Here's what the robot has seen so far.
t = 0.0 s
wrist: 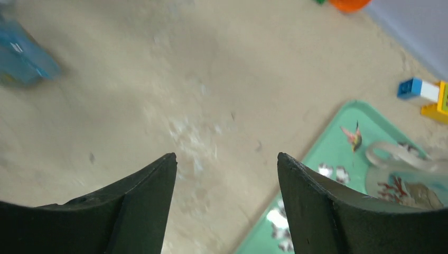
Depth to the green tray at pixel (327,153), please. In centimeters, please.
41.0 cm.

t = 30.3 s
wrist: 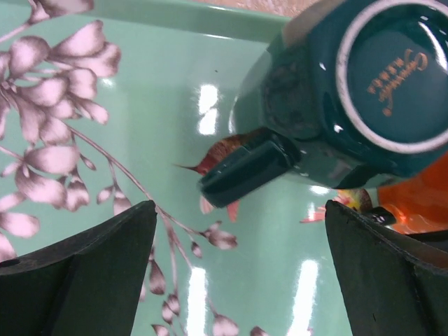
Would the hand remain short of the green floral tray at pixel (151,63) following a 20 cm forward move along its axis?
No.

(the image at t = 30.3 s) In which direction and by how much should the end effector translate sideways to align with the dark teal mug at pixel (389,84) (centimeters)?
Right by 4.7 cm.

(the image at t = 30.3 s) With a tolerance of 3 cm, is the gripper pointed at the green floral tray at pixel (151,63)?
No.

